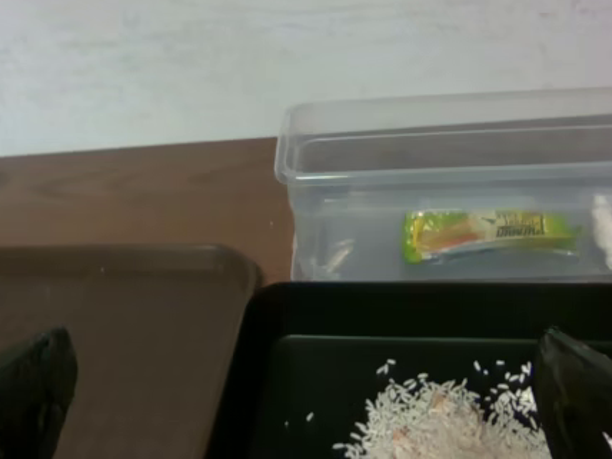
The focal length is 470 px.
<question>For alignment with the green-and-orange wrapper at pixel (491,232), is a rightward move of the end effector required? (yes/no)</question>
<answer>yes</answer>
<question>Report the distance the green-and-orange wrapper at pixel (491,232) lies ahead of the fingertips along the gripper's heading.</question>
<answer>Around 233 mm to go.</answer>
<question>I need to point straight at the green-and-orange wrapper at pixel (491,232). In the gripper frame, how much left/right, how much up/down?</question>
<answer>Shift 143 mm right and 94 mm down.</answer>
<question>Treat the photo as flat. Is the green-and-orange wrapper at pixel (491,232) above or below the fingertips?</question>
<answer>In the photo, the green-and-orange wrapper at pixel (491,232) is above the fingertips.</answer>
